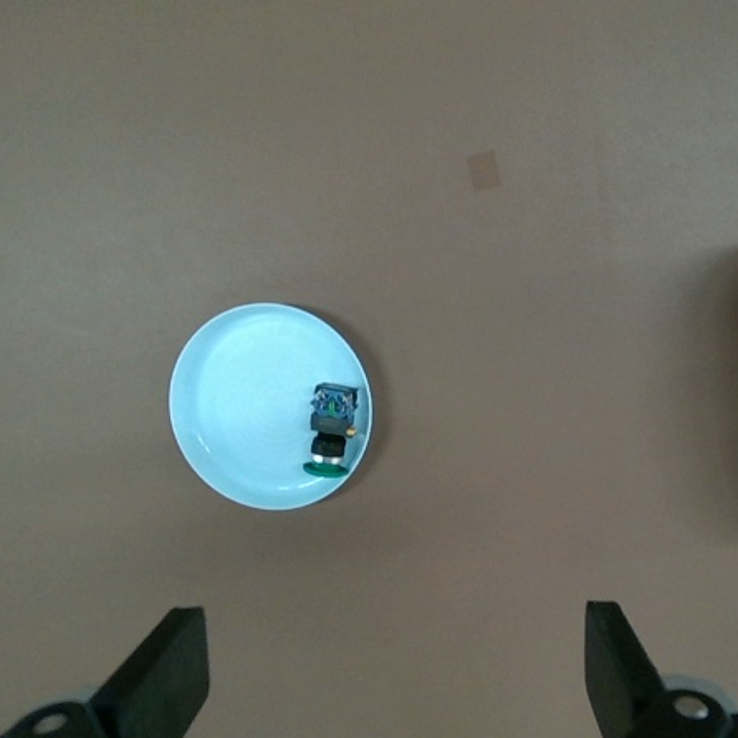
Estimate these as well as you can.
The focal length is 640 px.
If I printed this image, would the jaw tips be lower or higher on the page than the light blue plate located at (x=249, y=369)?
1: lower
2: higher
1
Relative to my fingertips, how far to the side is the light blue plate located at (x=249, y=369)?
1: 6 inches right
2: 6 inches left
2
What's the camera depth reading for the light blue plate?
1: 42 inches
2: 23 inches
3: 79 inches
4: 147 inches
2
